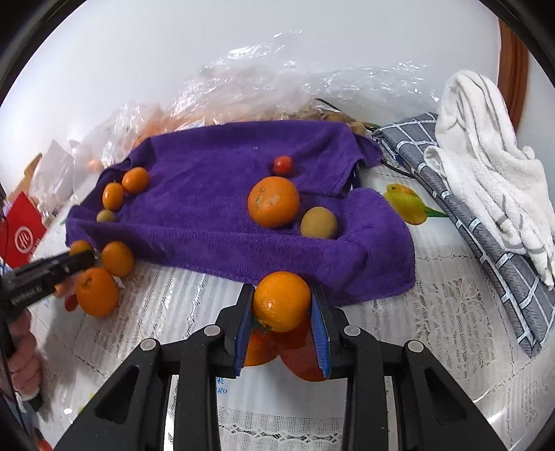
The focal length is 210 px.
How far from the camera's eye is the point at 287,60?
0.24 meters

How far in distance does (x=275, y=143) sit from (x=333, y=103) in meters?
0.11

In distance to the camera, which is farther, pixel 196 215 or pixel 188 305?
pixel 196 215

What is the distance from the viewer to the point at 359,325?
0.385 feet

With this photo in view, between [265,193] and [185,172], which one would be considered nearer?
[265,193]

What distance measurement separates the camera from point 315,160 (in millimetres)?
232

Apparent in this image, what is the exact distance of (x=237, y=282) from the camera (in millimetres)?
147

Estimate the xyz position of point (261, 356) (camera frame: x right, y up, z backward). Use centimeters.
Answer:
(-1.2, -7.2, -11.2)

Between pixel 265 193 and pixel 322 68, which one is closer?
pixel 265 193

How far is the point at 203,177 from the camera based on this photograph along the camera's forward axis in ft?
0.77

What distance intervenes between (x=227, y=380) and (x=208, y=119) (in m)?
0.34

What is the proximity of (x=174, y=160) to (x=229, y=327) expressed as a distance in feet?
0.95

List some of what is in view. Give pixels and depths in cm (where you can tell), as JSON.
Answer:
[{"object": "yellow-green fruit", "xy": [318, 222], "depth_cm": 14.6}, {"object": "small red fruit", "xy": [283, 165], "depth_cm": 20.7}, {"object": "white towel", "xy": [493, 167]}, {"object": "grey checked cloth", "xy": [468, 215]}, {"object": "red box", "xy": [21, 232]}]

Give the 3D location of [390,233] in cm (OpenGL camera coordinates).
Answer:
(6.5, 0.1, -11.6)

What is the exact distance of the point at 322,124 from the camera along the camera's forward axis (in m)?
0.24

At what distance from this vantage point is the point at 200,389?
0.151 feet

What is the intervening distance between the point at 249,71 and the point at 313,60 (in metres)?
0.11

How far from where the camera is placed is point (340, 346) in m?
0.07
